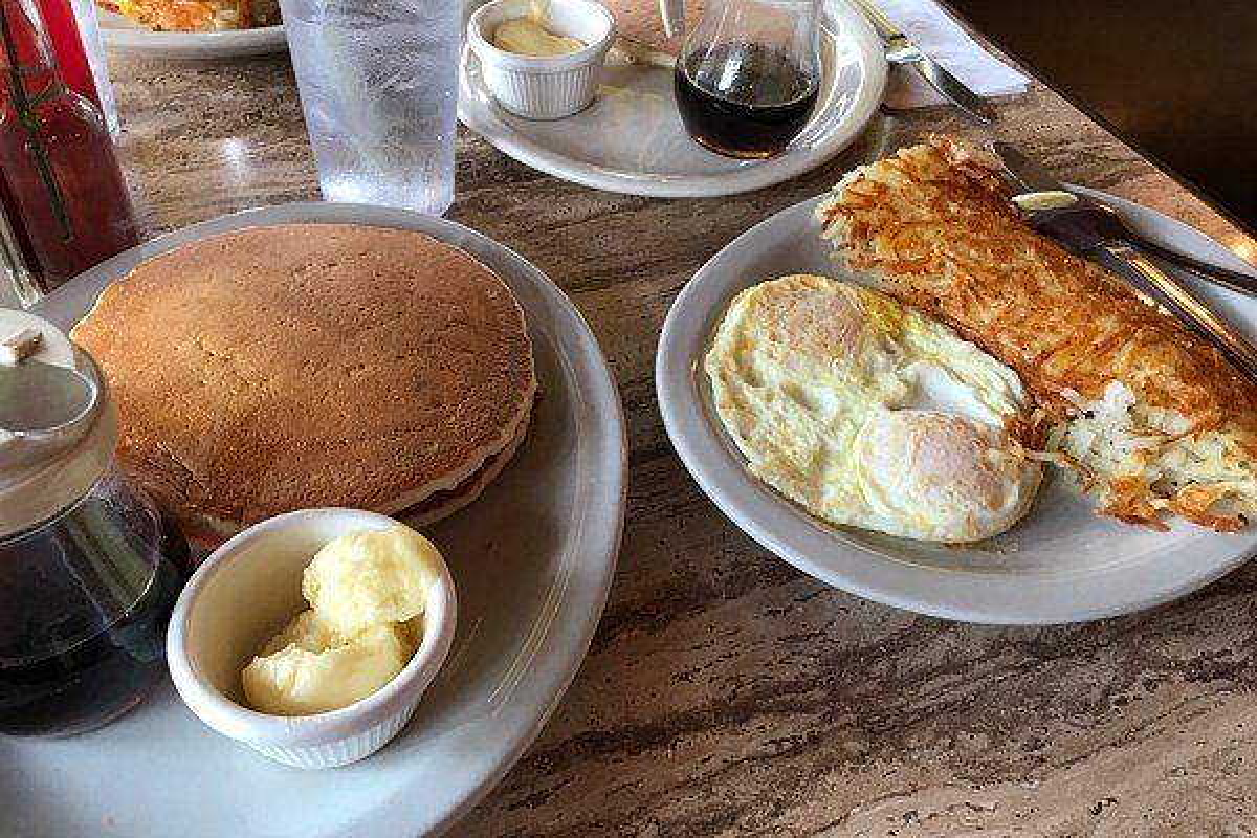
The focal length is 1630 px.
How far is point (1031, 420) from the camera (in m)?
0.564
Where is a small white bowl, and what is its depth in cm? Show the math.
Position in the image: (260, 612)
Endpoints: (189, 583), (411, 713)
Size in the image = √((411 − 189)² + (713 − 583)²) = 257 px
Physical size ≈ 7.1 cm
Depth = focal length × physical size / size in the image = 1630 × 7.1 / 257 = 45.0 cm
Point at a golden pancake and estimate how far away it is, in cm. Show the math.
Position in the image: (311, 376)
Endpoints: (105, 371), (533, 371)
Size in the image = 533 − 105 = 428 px
Physical size ≈ 13.8 cm
Depth = focal length × physical size / size in the image = 1630 × 13.8 / 428 = 52.6 cm
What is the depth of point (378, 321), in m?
0.545
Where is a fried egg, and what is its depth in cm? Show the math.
Position in the image: (872, 413)
Endpoints: (717, 329), (1031, 501)
Size in the image = √((1031 − 717)² + (501 − 329)²) = 358 px
Physical size ≈ 12.3 cm
Depth = focal length × physical size / size in the image = 1630 × 12.3 / 358 = 56.0 cm
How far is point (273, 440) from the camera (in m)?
0.506
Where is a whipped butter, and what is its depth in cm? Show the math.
Position in the image: (346, 625)
Endpoints: (271, 713), (422, 537)
Size in the image = √((422 − 271)² + (713 − 537)²) = 232 px
Physical size ≈ 6.3 cm
Depth = focal length × physical size / size in the image = 1630 × 6.3 / 232 = 44.3 cm
